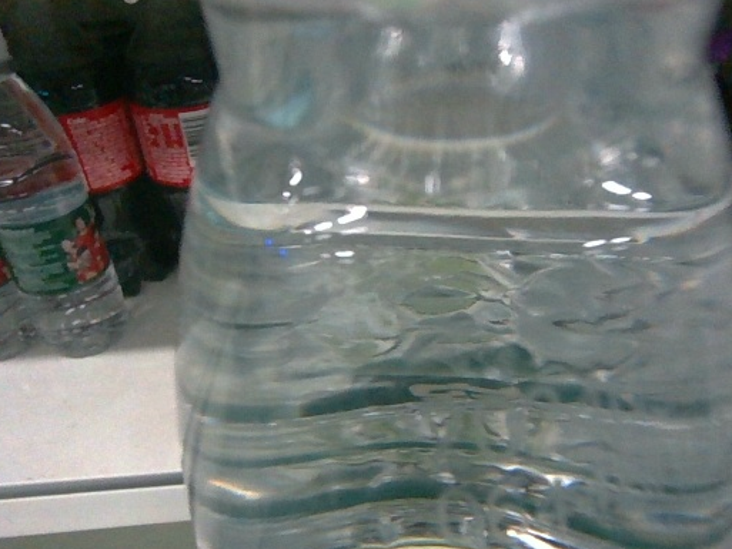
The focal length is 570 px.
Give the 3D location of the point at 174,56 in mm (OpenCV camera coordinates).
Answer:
(-128, -147, 391)

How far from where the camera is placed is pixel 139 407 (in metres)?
0.387

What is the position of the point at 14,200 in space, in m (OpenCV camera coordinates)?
(-0.214, -0.045, 0.352)

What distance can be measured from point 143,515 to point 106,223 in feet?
0.719

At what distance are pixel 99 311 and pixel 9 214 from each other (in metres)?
0.092

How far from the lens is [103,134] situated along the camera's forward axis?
0.408m

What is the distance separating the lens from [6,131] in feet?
1.118

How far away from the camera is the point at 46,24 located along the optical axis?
1.301 feet

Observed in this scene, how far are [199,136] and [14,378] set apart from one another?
0.221m

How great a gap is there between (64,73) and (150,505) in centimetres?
28.7

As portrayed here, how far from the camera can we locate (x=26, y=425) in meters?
0.375

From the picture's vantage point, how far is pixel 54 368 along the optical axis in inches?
16.44

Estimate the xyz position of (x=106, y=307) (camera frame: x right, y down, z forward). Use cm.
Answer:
(-19.1, 2.4, 42.0)

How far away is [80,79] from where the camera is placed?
389mm

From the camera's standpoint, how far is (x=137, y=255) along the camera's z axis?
0.471 m

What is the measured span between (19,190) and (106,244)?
99 millimetres

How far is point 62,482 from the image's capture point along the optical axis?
1.118 feet
